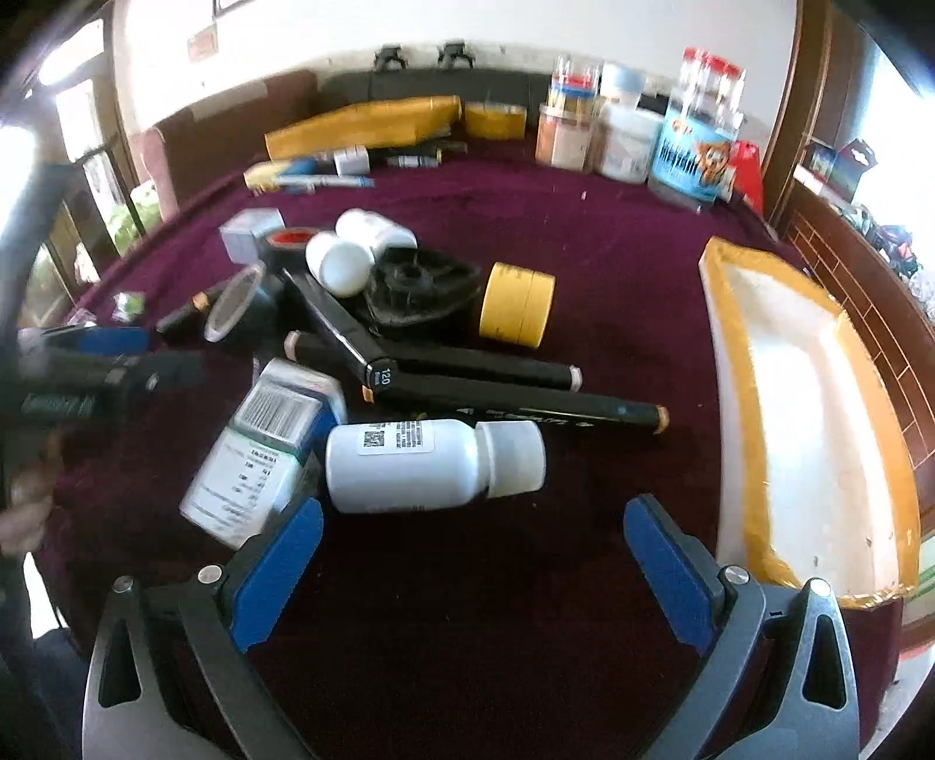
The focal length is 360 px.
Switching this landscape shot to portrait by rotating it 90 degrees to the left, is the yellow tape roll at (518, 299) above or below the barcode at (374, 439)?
Above.
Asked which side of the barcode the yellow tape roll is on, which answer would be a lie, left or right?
Left.
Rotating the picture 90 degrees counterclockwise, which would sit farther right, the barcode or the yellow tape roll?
The barcode.
